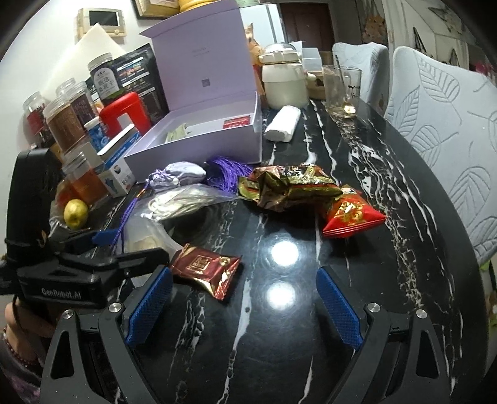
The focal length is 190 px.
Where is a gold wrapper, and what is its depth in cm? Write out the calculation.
Position in the image: (276, 188)
Endpoints: (288, 166), (291, 205)
Span in the image = √((291 - 288)² + (205 - 166)²) = 39 px
Real span ≈ 3.5 cm
Distance from the camera = focal length × real span / span in the image = 190 × 3.5 / 39 = 17.1 cm
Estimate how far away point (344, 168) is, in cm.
21.7
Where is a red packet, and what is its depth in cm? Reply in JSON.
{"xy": [349, 215], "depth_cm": 12.9}
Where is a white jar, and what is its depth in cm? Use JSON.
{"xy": [285, 87], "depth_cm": 33.1}
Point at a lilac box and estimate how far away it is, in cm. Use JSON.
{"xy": [202, 56], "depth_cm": 31.4}
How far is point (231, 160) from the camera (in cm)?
24.7
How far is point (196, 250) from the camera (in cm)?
17.3
